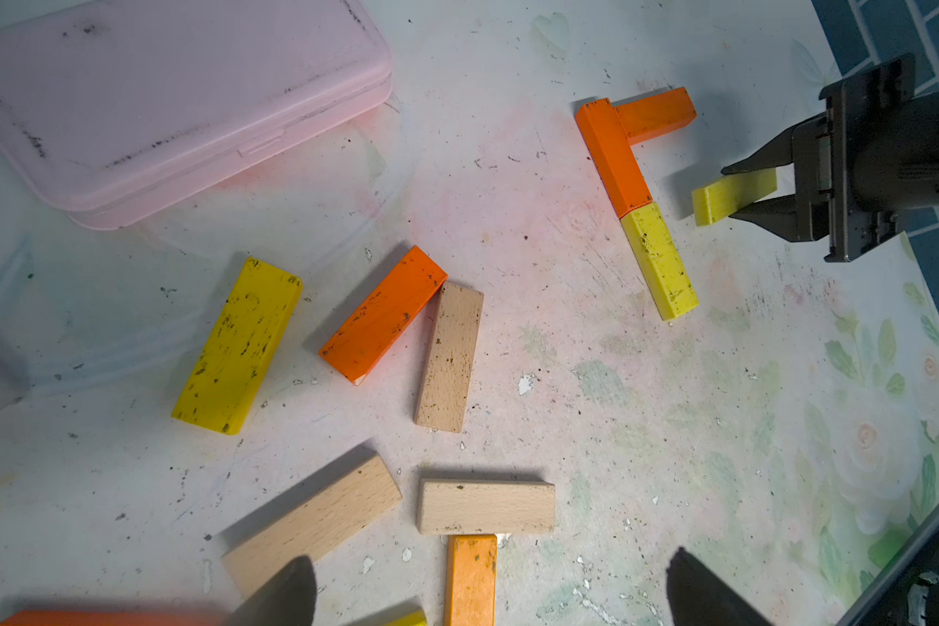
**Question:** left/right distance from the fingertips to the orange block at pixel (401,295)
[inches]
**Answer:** 2.2 inches to the left

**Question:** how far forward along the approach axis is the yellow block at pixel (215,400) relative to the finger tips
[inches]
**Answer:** ~3.9 inches

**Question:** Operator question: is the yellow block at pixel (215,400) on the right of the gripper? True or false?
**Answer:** false

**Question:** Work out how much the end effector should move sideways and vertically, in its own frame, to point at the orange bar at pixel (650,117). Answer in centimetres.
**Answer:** 13.6 centimetres to the right, 11.3 centimetres up

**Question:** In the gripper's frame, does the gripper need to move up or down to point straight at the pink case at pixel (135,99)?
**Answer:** up

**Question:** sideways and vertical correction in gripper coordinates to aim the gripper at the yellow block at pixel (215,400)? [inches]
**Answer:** 5.7 inches to the left, 0.8 inches down

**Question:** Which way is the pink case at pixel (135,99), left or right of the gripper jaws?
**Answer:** left

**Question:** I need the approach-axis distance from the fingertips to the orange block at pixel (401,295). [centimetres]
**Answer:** ~15.8 centimetres

